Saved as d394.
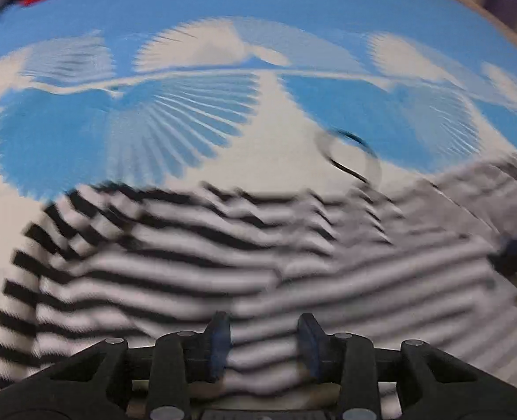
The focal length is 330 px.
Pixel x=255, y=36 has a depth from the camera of 39 cm.
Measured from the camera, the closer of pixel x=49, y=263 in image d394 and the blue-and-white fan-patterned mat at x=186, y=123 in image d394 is pixel x=49, y=263 in image d394.
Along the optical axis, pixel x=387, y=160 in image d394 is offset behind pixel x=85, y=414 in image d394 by 23 cm.
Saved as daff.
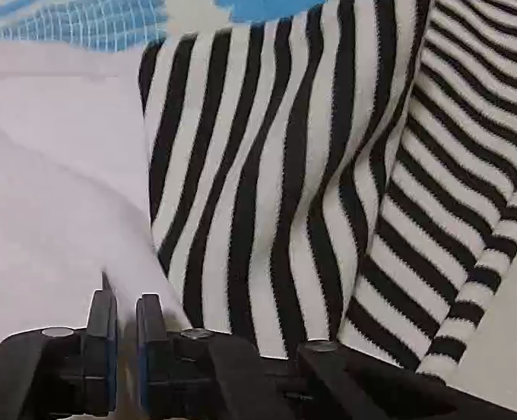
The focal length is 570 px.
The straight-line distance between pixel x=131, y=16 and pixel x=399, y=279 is 18 cm.
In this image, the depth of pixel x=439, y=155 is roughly 23 cm.
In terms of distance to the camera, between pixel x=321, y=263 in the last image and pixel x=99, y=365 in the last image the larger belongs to pixel x=321, y=263 in the last image.
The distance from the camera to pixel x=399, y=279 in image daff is 21 cm.
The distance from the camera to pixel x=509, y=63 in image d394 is 60 cm.
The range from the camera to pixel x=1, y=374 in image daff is 8 cm.
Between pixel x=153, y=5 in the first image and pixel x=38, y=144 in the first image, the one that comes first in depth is pixel x=38, y=144 in the first image.
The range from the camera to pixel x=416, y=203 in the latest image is 22 cm.
